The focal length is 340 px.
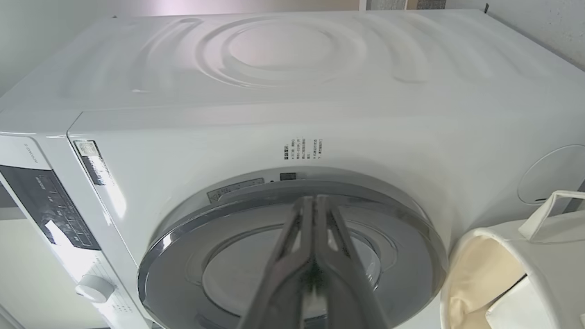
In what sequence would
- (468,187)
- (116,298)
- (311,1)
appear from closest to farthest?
(468,187), (116,298), (311,1)

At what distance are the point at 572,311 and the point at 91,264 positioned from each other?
0.680 meters

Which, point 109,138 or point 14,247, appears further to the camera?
point 14,247

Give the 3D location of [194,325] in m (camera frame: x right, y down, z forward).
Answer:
(-0.178, 0.294, 0.636)

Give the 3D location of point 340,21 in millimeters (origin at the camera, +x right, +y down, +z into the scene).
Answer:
(98, -292, 683)

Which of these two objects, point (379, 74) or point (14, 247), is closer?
point (379, 74)

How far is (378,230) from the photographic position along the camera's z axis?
1.500ft

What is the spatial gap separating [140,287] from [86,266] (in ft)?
0.396

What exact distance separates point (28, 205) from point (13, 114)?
13.0 cm

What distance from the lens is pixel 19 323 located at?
1.972m

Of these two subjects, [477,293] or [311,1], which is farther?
[311,1]

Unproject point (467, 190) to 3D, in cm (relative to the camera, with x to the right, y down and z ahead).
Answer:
(25.5, 3.8, 48.1)

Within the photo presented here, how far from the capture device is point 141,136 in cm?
40.6

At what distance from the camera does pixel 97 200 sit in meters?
0.476

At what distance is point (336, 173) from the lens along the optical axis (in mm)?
436

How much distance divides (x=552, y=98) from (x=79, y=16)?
4.516ft

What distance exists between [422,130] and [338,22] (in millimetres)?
367

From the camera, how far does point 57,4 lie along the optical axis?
1.151 meters

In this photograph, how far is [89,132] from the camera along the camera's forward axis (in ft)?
1.321

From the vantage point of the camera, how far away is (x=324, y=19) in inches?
27.42

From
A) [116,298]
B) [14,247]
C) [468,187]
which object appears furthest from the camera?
[14,247]

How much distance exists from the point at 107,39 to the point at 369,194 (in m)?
0.543

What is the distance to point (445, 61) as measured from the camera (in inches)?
20.76
